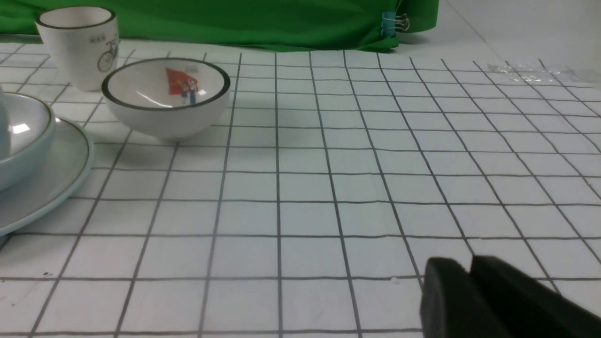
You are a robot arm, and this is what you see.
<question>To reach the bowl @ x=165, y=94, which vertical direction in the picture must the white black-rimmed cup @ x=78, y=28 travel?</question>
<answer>Down.</answer>
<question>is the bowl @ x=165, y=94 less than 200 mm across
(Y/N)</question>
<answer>Y.</answer>
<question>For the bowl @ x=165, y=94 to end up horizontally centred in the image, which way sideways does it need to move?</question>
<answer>Right.</answer>
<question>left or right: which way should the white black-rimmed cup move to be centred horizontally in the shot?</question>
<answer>Right.</answer>
